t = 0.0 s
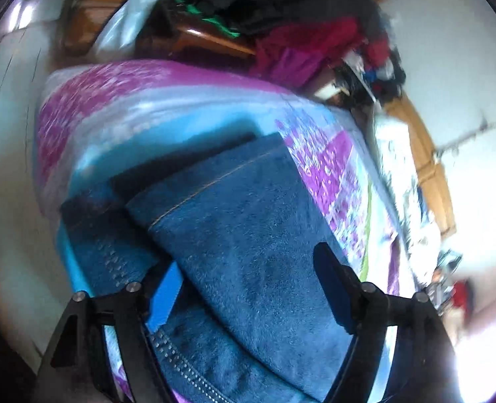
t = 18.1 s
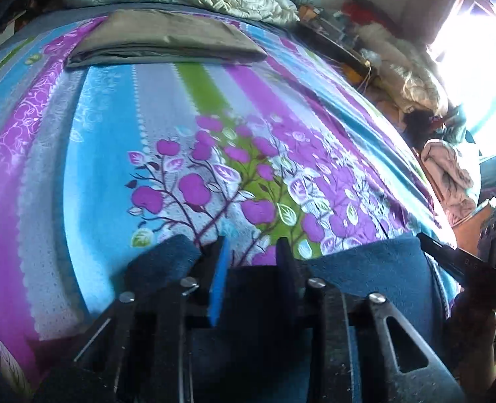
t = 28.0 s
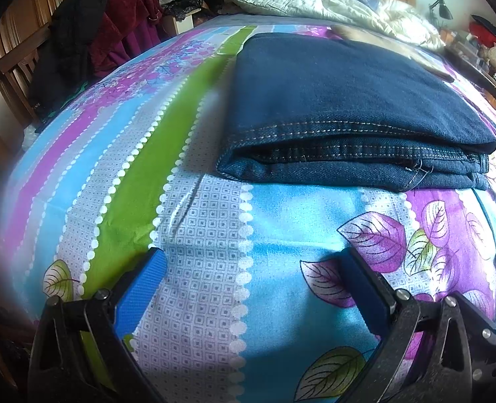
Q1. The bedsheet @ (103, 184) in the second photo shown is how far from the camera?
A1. 10.7 centimeters.

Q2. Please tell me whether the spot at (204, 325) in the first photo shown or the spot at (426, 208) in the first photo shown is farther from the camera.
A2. The spot at (426, 208) in the first photo shown.

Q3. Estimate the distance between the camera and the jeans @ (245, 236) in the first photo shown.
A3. 14.9 centimeters.

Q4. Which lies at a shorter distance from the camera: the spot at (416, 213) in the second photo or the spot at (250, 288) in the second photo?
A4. The spot at (250, 288) in the second photo.

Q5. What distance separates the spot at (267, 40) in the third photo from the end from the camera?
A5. 59.5 centimeters.

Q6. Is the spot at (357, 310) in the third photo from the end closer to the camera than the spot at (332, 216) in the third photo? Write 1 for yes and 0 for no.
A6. 1

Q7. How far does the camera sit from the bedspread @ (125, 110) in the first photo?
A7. 12.2 centimeters.

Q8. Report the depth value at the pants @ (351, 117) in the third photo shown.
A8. 10.8 centimeters.

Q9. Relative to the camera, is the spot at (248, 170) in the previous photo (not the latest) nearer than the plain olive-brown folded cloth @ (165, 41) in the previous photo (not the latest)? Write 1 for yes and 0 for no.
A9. 1

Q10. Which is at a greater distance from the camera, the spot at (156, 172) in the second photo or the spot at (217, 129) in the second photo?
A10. The spot at (217, 129) in the second photo.

